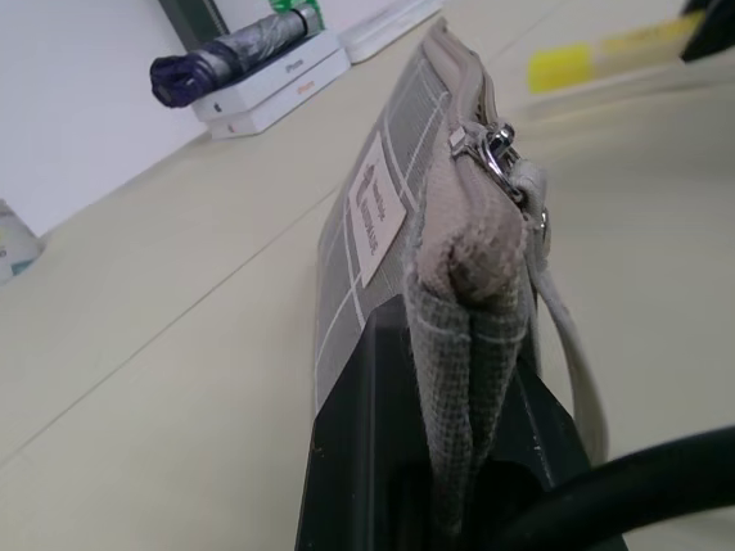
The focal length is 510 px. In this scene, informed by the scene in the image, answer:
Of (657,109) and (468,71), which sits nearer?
(468,71)

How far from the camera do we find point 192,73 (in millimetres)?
522

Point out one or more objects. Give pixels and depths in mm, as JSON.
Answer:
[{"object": "white label", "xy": [377, 208], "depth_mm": 151}]

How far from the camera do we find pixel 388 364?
6.9 centimetres

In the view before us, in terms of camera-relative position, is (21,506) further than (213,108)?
No

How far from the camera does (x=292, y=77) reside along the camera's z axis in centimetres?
56.4

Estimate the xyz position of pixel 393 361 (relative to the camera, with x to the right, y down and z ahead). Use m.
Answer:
(0.004, 0.012, 0.069)

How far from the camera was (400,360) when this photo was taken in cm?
6.9

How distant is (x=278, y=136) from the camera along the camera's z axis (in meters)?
0.511

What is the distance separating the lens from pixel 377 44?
634 mm

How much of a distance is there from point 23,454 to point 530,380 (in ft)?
0.867

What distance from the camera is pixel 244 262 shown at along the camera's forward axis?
1.039ft

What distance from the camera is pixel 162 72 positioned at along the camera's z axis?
1.675ft

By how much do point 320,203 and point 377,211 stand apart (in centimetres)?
19.6

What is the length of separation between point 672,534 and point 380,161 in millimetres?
123

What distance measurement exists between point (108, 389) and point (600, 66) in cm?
31.1

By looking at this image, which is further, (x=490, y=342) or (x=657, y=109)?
(x=657, y=109)

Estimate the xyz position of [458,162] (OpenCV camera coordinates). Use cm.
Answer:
(1.4, -1.7, 7.6)
